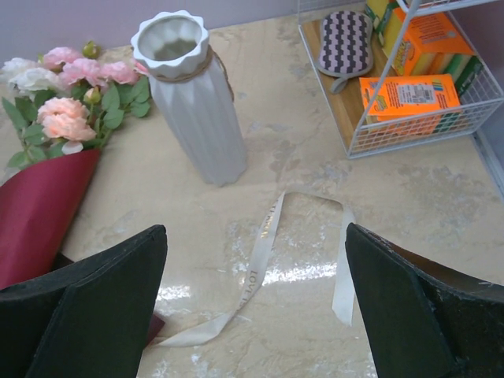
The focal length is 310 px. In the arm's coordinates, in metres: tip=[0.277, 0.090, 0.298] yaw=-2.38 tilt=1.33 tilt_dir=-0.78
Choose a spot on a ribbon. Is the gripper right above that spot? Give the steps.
Ribbon: at (198, 335)
Going straight down, the gripper lands at: (284, 301)
Gap right in the image ≈ -0.109 m
Gap up in the image ≈ -0.041 m
Image right, in the arm's axes = (cos(yaw), sin(yaw)) = (cos(-2.38), sin(-2.38)) = (-0.724, -0.690)
Image up, in the arm's axes = (-sin(yaw), cos(yaw)) = (0.690, -0.724)
Move = gap right · image right + gap up · image up = -0.109 · (-0.724, -0.690) + (-0.041) · (0.690, -0.724) = (0.051, 0.105) m
Goal = tip + move = (0.277, 0.090) + (0.051, 0.105) = (0.328, 0.195) m
Length of the move = √(0.051² + 0.105²) = 0.117 m
Lined up (within 0.02 m)? 0.117 ≥ 0.02, so no
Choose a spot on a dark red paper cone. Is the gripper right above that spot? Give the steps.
Dark red paper cone: at (41, 198)
Going straight down, the gripper lands at: (284, 301)
Gap right in the image ≈ -0.322 m
Gap up in the image ≈ 0.125 m
Image right, in the arm's axes = (cos(yaw), sin(yaw)) = (cos(-2.38), sin(-2.38)) = (-0.724, -0.690)
Image up, in the arm's axes = (-sin(yaw), cos(yaw)) = (0.690, -0.724)
Move = gap right · image right + gap up · image up = -0.322 · (-0.724, -0.690) + 0.125 · (0.690, -0.724) = (0.319, 0.132) m
Goal = tip + move = (0.277, 0.090) + (0.319, 0.132) = (0.596, 0.222) m
Length of the move = √(0.319² + 0.132²) = 0.345 m
Lined up (within 0.02 m)? 0.345 ≥ 0.02, so no
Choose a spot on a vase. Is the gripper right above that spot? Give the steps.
Vase: at (193, 94)
Going straight down, the gripper lands at: (284, 301)
Gap right in the image ≈ -0.072 m
Gap up in the image ≈ 0.164 m
Image right, in the arm's axes = (cos(yaw), sin(yaw)) = (cos(-2.38), sin(-2.38)) = (-0.724, -0.690)
Image up, in the arm's axes = (-sin(yaw), cos(yaw)) = (0.690, -0.724)
Move = gap right · image right + gap up · image up = -0.072 · (-0.724, -0.690) + 0.164 · (0.690, -0.724) = (0.165, -0.069) m
Goal = tip + move = (0.277, 0.090) + (0.165, -0.069) = (0.442, 0.021) m
Length of the move = √(0.165² + (-0.069)²) = 0.179 m
Lined up (within 0.02 m)? 0.179 ≥ 0.02, so no
